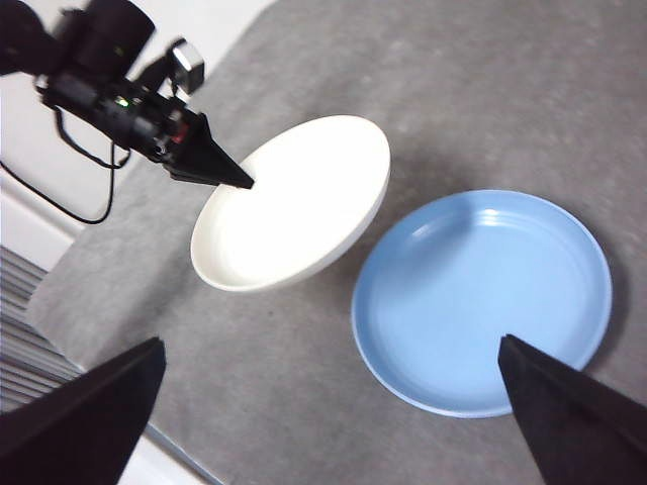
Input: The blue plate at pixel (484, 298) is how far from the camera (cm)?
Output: 37.6 cm
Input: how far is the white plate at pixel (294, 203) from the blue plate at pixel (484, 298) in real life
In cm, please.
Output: 19.0 cm
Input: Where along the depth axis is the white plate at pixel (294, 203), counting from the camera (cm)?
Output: 43.2 cm
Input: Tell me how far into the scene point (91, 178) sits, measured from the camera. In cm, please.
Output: 132.9 cm
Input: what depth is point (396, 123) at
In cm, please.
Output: 55.4 cm
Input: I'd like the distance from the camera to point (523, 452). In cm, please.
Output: 31.1 cm
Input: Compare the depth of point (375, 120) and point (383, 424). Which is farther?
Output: point (375, 120)
